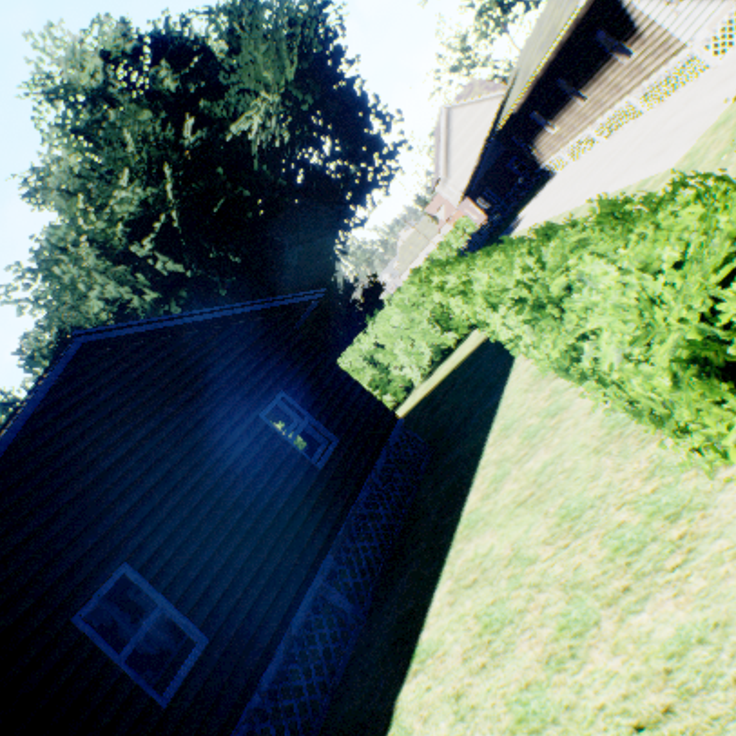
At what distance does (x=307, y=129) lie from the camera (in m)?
33.2

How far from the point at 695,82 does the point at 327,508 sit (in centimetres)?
1905

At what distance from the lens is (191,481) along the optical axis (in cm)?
941

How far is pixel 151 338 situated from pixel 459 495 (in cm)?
635

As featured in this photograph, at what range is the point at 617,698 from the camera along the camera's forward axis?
472cm

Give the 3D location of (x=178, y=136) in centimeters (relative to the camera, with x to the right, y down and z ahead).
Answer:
(-1136, -1384, 3260)

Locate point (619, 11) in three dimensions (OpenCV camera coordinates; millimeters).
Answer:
(7950, -11541, 19272)

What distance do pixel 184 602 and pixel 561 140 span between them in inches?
1212

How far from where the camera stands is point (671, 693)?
14.4 ft

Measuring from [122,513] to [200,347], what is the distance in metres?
4.08

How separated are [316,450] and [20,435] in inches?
316

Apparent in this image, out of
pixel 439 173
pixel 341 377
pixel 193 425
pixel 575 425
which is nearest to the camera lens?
pixel 575 425

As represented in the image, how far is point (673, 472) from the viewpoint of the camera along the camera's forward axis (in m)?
6.13

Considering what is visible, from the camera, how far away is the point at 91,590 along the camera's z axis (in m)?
7.45

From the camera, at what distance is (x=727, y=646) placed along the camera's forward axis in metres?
4.32

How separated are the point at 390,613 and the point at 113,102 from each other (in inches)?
1346

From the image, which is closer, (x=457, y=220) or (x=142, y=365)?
(x=142, y=365)

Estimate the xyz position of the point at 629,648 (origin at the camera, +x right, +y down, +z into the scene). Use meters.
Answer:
(1.98, 2.15, 4.98)

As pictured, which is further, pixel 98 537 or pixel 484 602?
pixel 98 537

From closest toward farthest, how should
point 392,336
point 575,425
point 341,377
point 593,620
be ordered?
point 593,620 < point 575,425 < point 341,377 < point 392,336

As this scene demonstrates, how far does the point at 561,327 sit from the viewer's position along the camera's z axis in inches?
178

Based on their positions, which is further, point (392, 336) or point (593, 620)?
point (392, 336)

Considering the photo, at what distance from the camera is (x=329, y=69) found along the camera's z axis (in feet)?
91.4
